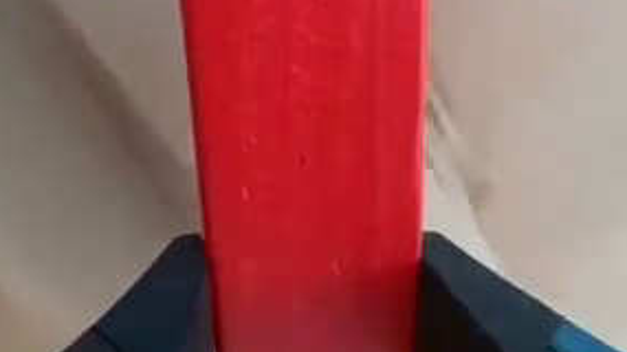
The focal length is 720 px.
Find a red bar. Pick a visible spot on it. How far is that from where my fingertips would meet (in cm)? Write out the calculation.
Where the fingertips would meet: at (304, 267), depth: about 10.9 cm
Red bar: at (313, 166), depth: about 8.6 cm
Forward = object depth - fingertip depth = 8.6 - 10.9 = -2.3 cm
Right of the fingertips: about -0.1 cm
Down from the fingertips: about -1.6 cm
Total distance = sqrt(forward^2 + right^2 + down^2) = sqrt((-2.3)^2 + (-0.1)^2 + (-1.6)^2) = 2.8 cm
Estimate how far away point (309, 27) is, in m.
0.08
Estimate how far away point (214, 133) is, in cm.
8.5
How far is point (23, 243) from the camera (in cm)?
13.5
